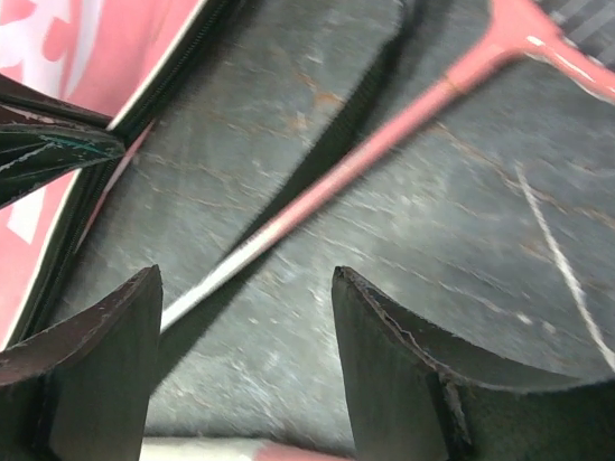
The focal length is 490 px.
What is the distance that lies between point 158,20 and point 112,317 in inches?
7.51

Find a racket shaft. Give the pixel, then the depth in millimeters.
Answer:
(408, 121), 175 millimeters

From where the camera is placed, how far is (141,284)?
0.120m

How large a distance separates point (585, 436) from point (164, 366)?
0.811 feet

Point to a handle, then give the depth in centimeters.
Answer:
(301, 209), 19.9 centimeters

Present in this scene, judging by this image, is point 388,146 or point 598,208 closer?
point 598,208

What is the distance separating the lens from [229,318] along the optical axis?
237mm

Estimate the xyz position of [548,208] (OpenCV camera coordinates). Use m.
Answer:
(0.075, -0.007, 0.161)

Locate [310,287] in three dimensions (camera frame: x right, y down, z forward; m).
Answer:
(0.001, 0.024, 0.210)

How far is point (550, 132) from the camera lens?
0.161 metres

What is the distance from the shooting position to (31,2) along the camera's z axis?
28.6cm

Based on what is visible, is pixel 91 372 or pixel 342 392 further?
pixel 342 392

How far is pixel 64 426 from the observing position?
0.227ft

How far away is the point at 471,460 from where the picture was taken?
2.48 inches

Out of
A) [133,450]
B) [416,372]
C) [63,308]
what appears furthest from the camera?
[63,308]

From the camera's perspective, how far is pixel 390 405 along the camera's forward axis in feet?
0.301

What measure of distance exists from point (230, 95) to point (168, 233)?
82 millimetres

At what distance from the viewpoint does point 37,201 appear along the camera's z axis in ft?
0.964

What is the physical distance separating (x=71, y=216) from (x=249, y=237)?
0.371 feet
